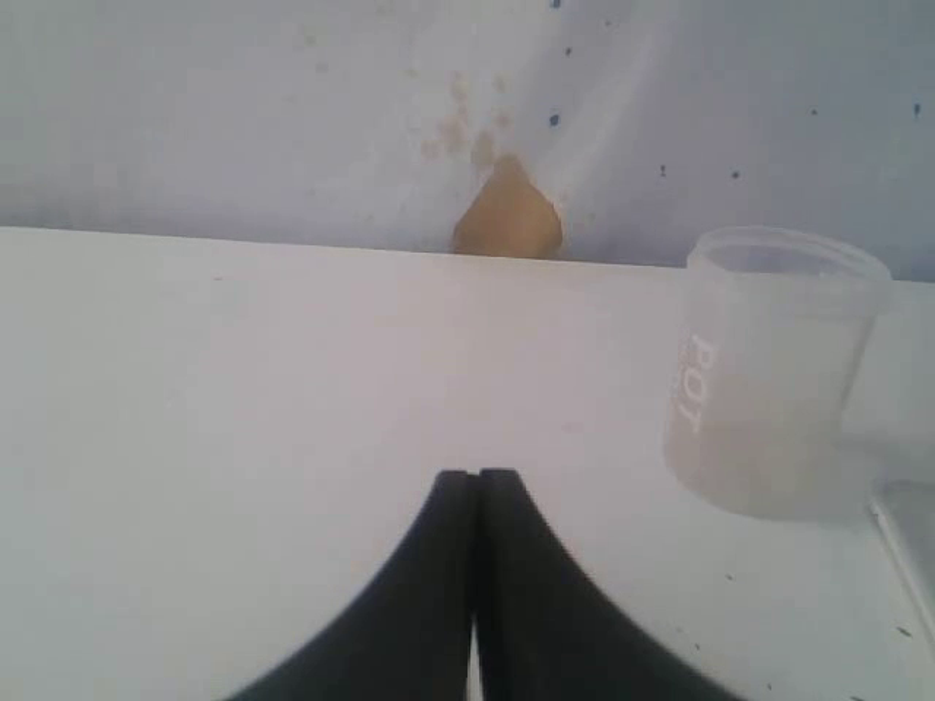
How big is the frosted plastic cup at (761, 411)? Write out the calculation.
Physical size ≈ 15.6 cm
Edges: (741, 513), (798, 232)
Size in pixels = √((798 − 741)² + (513 − 232)²) = 287 px
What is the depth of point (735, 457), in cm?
38.3
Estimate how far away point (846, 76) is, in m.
0.608
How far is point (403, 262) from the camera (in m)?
0.657
